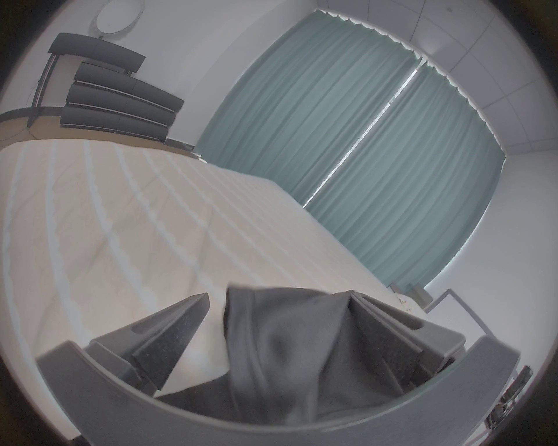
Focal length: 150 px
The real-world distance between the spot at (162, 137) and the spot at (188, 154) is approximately 1.3 feet.
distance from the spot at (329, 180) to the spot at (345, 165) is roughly 0.7 feet
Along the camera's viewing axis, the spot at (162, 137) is 4.3 feet out.
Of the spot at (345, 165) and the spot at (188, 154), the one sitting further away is the spot at (188, 154).
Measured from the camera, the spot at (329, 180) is 4.5 feet away.
